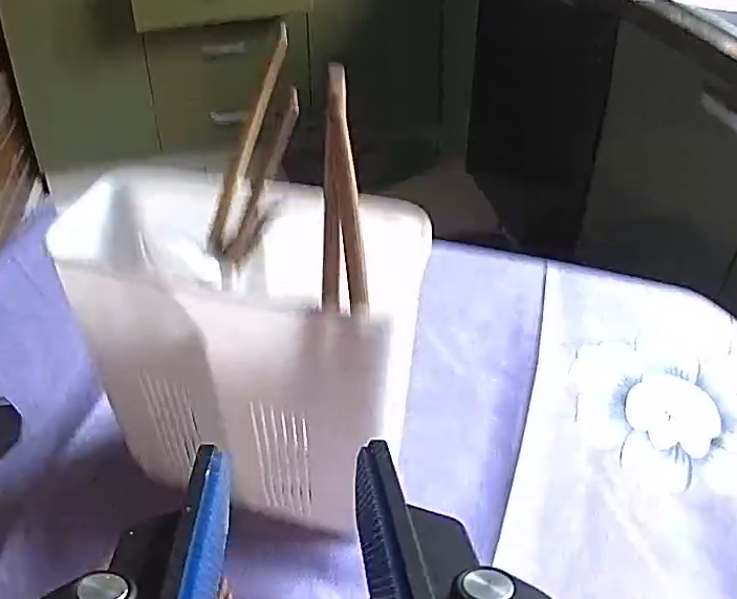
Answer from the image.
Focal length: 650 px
Input: What's the depth to the surface at column 605, row 89?
Output: The distance from the camera to the surface at column 605, row 89 comes out to 1.069 m.
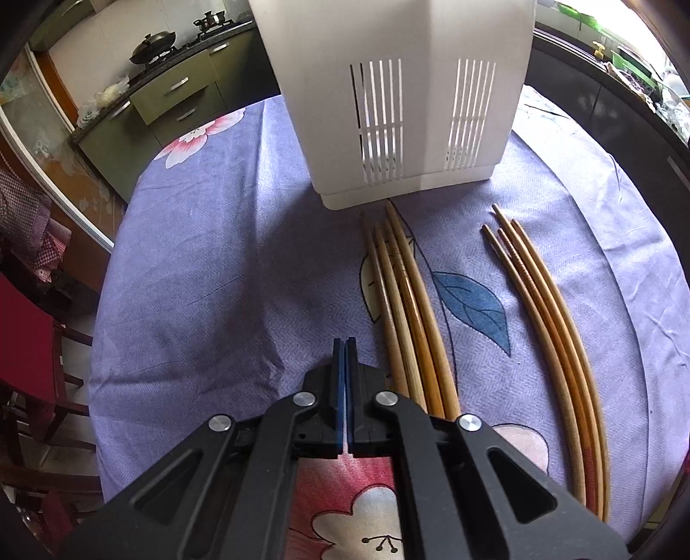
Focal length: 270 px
Input: What's the depth to the surface at column 362, row 122?
Output: The distance from the camera to the surface at column 362, row 122 comes out to 0.113 m.
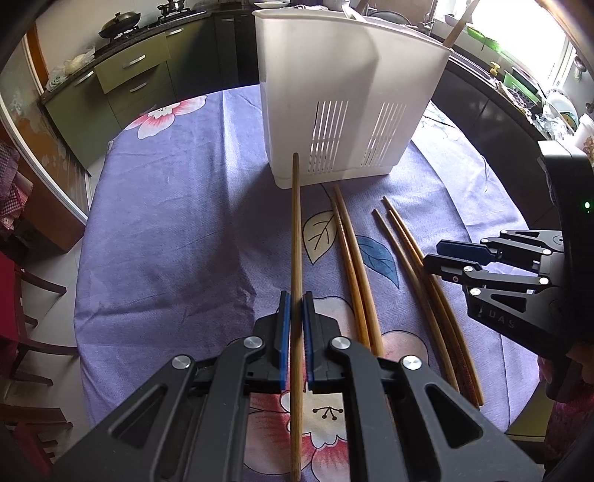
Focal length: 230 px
Input: What's the depth to the surface at column 257, row 122?
Output: The distance from the camera to the surface at column 257, row 122 comes out to 0.265 m.
